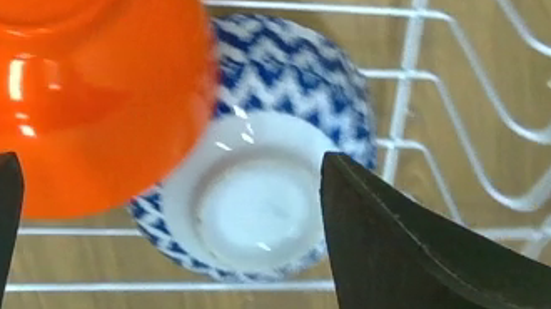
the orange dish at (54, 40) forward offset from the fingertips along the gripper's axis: 44 millimeters
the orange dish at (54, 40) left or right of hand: Left
